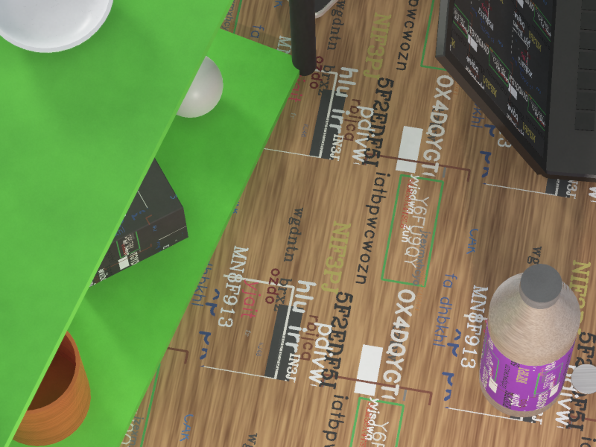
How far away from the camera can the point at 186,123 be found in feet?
6.095

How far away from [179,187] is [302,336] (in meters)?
0.164

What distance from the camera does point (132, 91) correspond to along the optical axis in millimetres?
1537

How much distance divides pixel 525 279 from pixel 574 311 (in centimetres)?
6.5

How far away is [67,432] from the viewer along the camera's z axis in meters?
1.741

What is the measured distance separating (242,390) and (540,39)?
38.5 cm

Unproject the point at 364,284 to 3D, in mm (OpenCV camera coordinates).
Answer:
(54, 49, 1806)

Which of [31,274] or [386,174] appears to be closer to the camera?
[31,274]

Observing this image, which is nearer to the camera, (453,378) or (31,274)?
(31,274)

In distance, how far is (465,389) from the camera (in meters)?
1.769

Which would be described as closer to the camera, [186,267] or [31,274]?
[31,274]

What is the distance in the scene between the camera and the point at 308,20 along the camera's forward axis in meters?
1.797

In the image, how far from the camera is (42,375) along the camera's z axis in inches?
57.51

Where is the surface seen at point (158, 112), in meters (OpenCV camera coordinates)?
(-0.096, -0.077, 1.530)

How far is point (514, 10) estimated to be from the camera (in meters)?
1.799

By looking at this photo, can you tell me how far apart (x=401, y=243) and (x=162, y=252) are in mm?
196

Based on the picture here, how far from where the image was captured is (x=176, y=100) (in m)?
1.533

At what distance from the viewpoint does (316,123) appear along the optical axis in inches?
73.44

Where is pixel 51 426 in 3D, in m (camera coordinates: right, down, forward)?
(-0.190, 0.157, 1.713)

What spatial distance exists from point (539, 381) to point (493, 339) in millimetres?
59

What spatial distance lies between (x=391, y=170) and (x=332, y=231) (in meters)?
0.073
